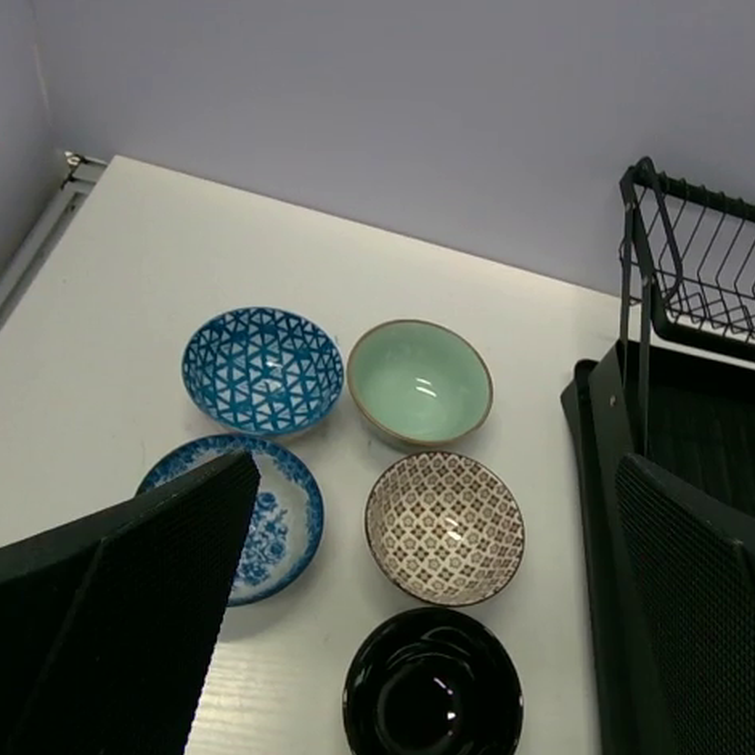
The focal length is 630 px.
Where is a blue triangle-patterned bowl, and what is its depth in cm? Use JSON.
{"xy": [262, 368], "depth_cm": 51.0}
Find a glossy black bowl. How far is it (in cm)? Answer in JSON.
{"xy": [434, 689], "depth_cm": 42.3}
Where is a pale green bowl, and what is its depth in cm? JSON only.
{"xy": [420, 384], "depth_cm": 54.6}
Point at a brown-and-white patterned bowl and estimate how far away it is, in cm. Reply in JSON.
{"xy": [445, 529], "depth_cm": 49.4}
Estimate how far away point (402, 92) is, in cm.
55.1
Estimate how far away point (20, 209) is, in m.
0.561
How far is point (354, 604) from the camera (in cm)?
45.3
